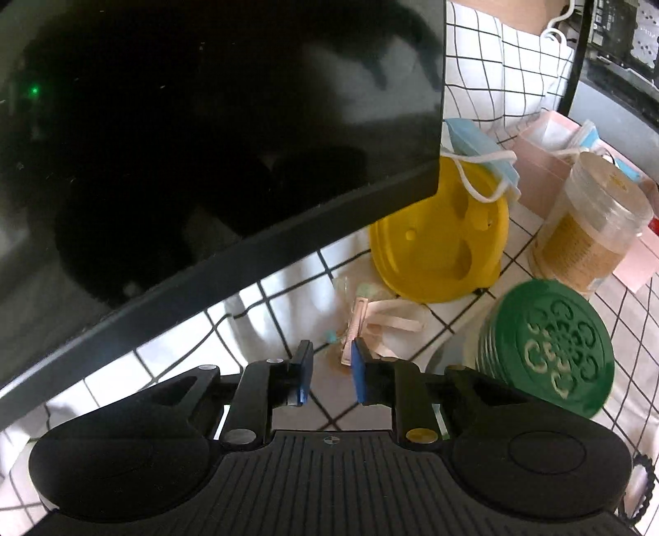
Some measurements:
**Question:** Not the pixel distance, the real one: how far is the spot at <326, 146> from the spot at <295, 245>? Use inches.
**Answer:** I'd say 1.4 in.

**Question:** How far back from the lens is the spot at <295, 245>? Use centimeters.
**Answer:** Depth: 10.4 cm.

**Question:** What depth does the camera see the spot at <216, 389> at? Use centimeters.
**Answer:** Estimated at 8.4 cm.

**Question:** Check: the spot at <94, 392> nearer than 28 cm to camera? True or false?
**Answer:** True.

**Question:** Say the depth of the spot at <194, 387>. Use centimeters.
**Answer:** Close to 7.9 cm.

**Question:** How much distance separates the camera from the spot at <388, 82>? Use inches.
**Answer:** Roughly 3.3 in.

